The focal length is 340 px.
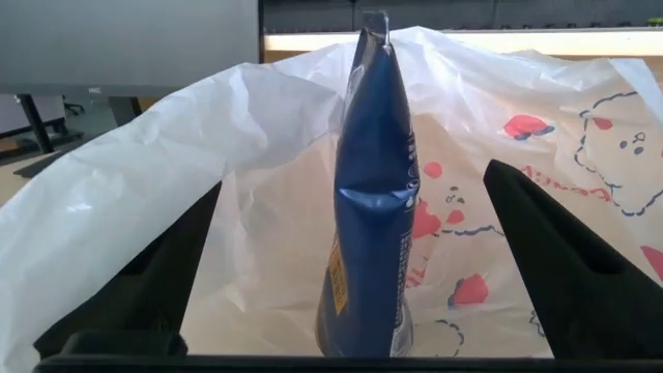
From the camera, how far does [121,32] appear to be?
0.411m

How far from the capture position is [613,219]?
18.7cm

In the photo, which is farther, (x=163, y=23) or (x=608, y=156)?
(x=163, y=23)

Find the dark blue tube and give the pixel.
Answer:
(370, 207)

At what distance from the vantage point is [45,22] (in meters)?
0.438

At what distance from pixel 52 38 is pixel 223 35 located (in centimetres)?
26.0

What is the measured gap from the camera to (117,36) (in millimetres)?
414

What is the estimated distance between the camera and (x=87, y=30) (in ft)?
1.391

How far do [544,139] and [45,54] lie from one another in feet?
1.942

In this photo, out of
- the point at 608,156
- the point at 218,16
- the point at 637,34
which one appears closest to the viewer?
the point at 608,156

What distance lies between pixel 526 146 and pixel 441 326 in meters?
0.124

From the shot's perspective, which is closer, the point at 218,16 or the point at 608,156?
the point at 608,156

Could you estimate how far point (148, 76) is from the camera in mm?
417

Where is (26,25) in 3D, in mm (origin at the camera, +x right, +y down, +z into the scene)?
(-405, -214, 448)

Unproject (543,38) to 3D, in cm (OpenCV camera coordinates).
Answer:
(16.7, -11.6, 26.5)

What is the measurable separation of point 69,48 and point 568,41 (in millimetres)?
558

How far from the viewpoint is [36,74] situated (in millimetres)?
468

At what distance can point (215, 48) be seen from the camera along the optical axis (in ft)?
1.243
